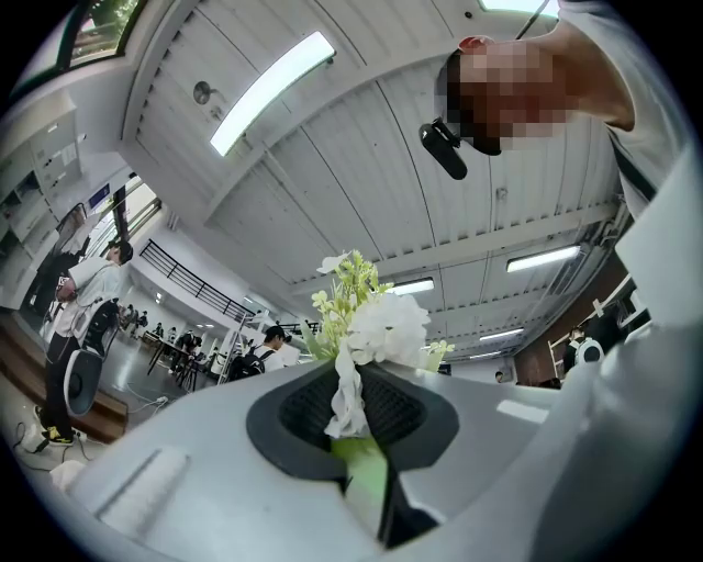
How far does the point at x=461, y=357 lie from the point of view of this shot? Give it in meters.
Approximately 4.6 metres.
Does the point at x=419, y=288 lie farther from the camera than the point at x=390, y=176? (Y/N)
Y
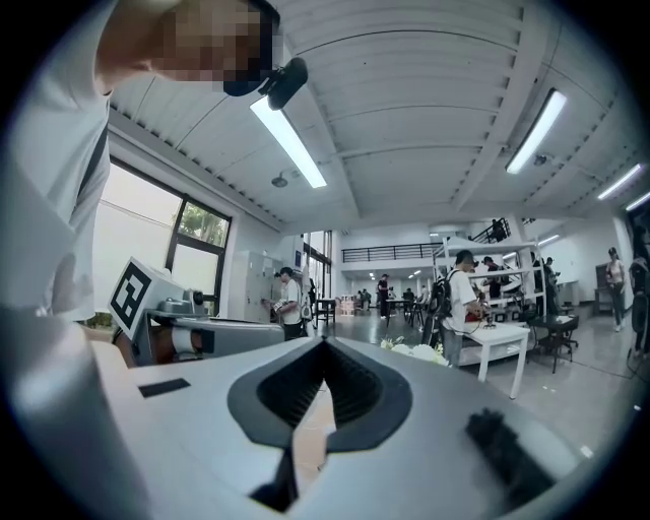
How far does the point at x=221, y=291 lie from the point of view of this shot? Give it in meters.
Approximately 2.3 metres.
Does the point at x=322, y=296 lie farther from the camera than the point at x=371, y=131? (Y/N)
Y
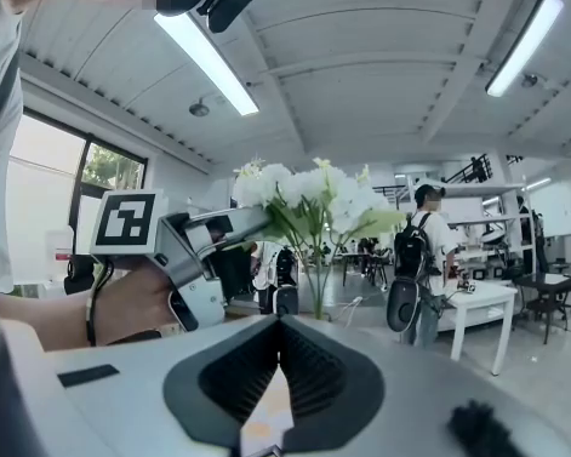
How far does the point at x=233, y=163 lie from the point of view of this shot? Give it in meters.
Approximately 3.2 metres.
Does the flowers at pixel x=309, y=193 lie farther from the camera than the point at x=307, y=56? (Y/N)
N
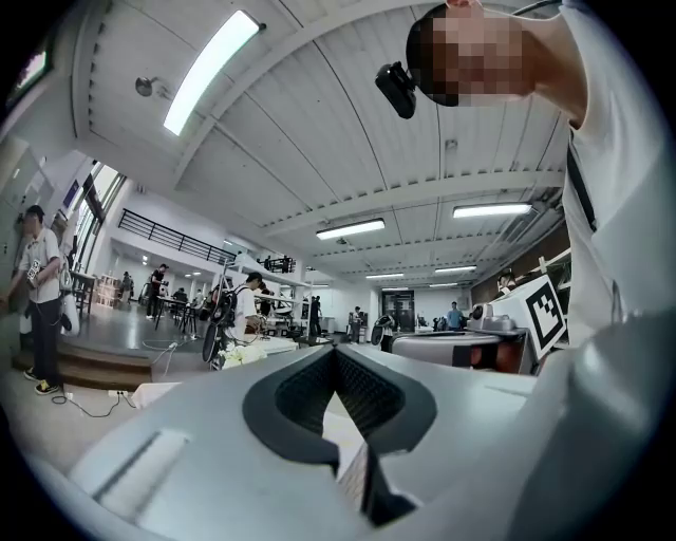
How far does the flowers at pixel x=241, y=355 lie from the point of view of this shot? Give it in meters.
Approximately 0.4 metres.
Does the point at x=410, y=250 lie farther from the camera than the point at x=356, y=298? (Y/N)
N
